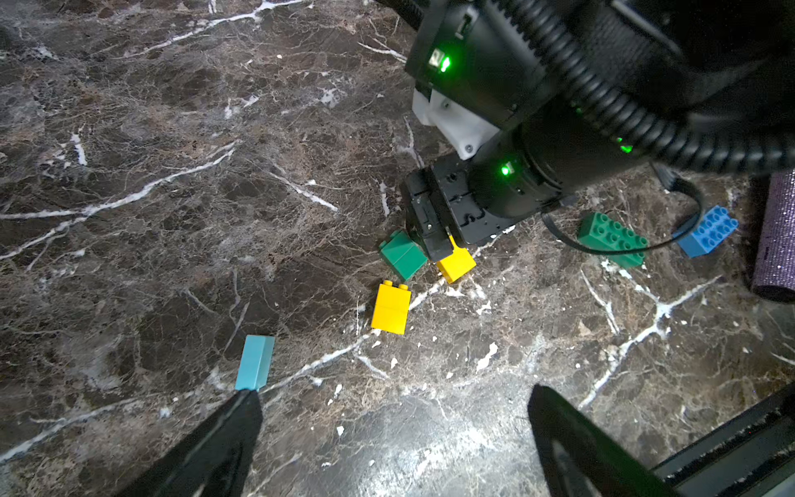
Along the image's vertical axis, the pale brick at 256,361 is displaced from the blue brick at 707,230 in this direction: down.
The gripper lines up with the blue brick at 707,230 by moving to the right.
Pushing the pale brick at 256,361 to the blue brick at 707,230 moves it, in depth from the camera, farther
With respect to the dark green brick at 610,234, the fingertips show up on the left side of the frame.
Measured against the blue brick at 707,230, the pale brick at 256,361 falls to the left in the image.
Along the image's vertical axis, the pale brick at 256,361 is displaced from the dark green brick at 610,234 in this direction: down.
